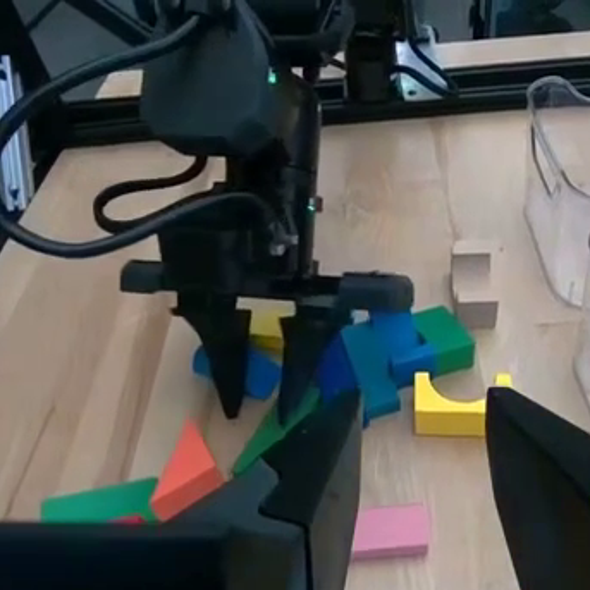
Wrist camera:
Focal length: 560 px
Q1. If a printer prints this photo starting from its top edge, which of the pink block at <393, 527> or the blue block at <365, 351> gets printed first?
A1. the blue block

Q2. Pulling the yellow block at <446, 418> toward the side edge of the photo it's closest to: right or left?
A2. right

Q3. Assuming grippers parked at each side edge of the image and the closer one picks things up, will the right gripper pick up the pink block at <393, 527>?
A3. yes

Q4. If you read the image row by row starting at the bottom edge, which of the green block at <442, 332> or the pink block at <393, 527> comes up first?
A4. the pink block

